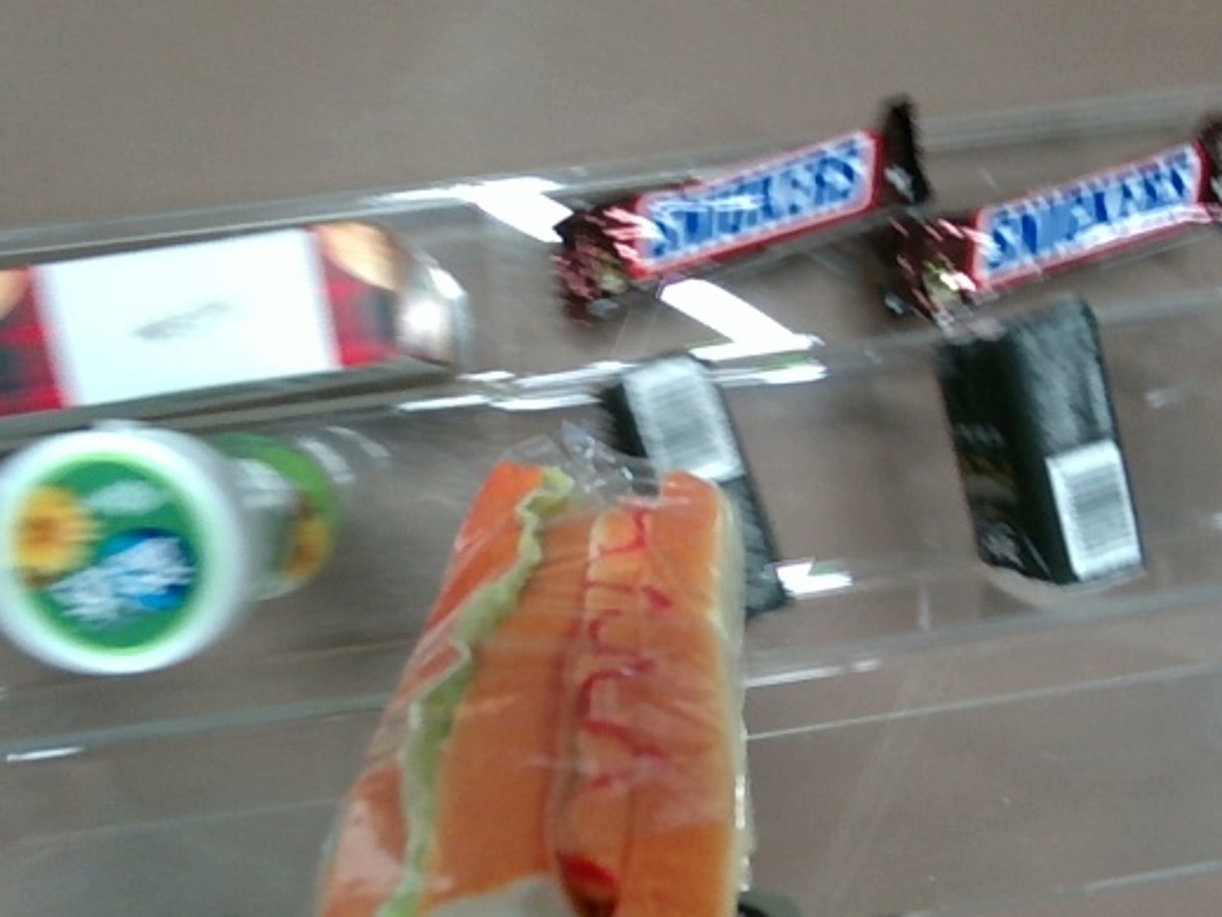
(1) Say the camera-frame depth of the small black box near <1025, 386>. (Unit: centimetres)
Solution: 23.6
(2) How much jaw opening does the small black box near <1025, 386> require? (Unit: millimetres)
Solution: 46
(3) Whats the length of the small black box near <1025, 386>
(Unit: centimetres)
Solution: 7.2
